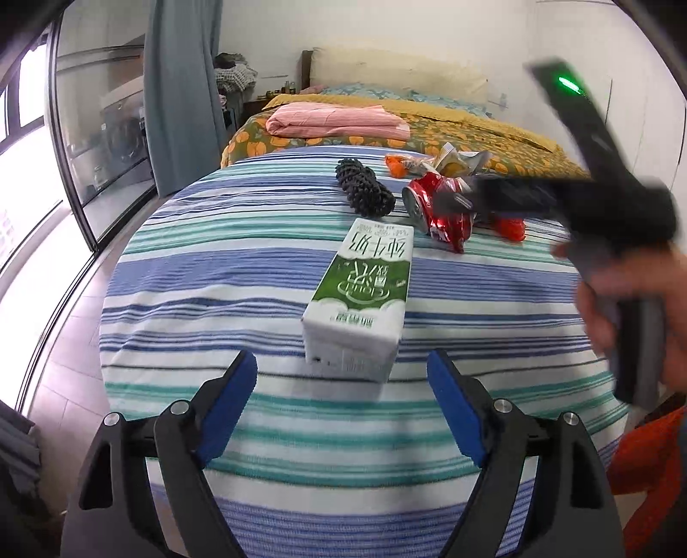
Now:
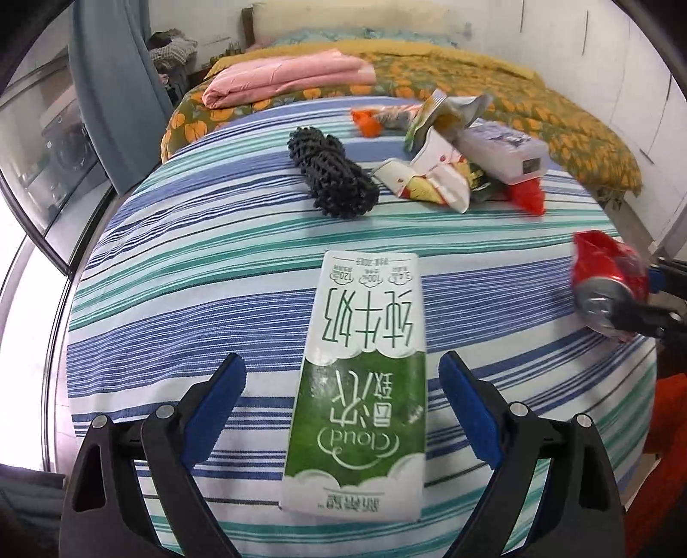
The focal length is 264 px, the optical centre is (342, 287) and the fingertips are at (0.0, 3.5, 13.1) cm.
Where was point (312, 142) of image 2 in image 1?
[354, 167]
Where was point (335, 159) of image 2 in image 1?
[370, 178]
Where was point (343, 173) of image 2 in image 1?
[373, 185]
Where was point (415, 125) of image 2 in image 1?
[430, 170]
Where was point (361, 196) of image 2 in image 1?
[383, 202]
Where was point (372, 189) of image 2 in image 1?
[390, 198]
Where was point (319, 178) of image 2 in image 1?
[356, 186]
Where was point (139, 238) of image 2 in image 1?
[206, 206]
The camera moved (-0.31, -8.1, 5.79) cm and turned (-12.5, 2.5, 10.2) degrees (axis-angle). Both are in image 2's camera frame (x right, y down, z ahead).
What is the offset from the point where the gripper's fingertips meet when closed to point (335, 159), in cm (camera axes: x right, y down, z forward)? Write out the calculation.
Match in image 1: (370, 178)
Lens distortion: small
With the camera's turn undone = (370, 178) rotated by (12.5, -2.5, -10.2) degrees = (333, 100)
Shift in y = 100 − 159 = -59 px
Pixels from centre = 100 − 287 = -187 px
Depth = (focal length × move down − pixels from centre × move ahead) ÷ shift = (264 × (-8.1) − (-187) × 5.79) ÷ (-59) = (-2138.4 − (-1082.73)) ÷ (-59) = -1055.67 ÷ (-59) = 17.9 cm
Right of the camera ≈ -0.5 cm
Down from the camera ≈ -9.5 cm
From the fingertips = (right, down, depth) − fingertips = (-0.5, -9.5, 17.9) − (0.0, 3.5, 13.1) = (-0.5, -13.0, 4.8) cm
Would the fingertips close on that exact spot? no
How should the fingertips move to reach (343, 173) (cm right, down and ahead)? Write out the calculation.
Match in image 1: (373, 185)
Lens distortion: small
With the camera's turn undone = (373, 185) rotated by (12.5, -2.5, -10.2) degrees = (338, 109)
Shift in y = 109 − 173 = -64 px
Pixels from centre = 109 − 287 = -178 px
Depth = (focal length × move down − pixels from centre × move ahead) ÷ shift = (264 × (-8.1) − (-178) × 5.79) ÷ (-64) = (-2138.4 − (-1030.62)) ÷ (-64) = -1107.78 ÷ (-64) = 17.3 cm
Right of the camera ≈ 0.1 cm
Down from the camera ≈ -8.0 cm
From the fingertips = (right, down, depth) − fingertips = (0.1, -8.0, 17.3) − (0.0, 3.5, 13.1) = (0.1, -11.5, 4.2) cm
Would the fingertips close on that exact spot? no
